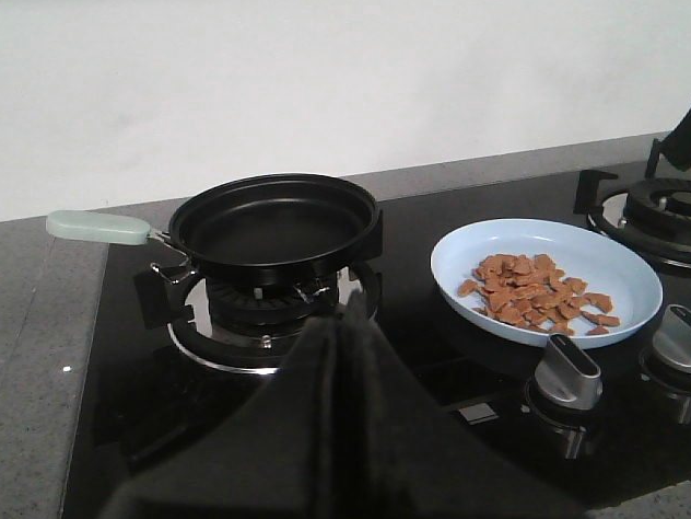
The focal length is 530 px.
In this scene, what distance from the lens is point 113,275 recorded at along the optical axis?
0.521 meters

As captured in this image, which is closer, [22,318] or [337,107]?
[22,318]

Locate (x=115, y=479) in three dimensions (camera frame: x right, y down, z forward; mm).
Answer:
(-136, 129, 326)

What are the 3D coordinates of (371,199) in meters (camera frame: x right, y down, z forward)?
(0.022, -0.050, 0.446)

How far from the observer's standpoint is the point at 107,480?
325 mm

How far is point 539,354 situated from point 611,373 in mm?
49

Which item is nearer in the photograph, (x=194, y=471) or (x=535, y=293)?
(x=194, y=471)

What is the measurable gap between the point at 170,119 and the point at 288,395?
0.609m

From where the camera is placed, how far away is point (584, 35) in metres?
0.721

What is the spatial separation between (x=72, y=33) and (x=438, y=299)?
465mm

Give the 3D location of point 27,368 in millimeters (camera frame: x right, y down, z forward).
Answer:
(-241, 82, 415)

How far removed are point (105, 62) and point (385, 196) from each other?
0.350m

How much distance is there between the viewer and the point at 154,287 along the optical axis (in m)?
0.406

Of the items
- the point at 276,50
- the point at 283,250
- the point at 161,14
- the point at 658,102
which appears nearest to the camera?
the point at 283,250

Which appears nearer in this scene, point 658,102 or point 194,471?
point 194,471

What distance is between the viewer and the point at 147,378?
39.7 centimetres

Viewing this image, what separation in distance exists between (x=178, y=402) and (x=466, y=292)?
24.5 centimetres

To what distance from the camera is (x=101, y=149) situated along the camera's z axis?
2.053 ft

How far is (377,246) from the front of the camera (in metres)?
0.506

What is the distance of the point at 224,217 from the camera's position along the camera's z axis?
0.472m

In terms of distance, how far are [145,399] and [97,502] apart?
7.9 cm

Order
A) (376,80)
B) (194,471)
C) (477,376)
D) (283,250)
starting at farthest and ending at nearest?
(376,80) > (283,250) > (477,376) > (194,471)

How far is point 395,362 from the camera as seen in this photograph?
0.097 metres
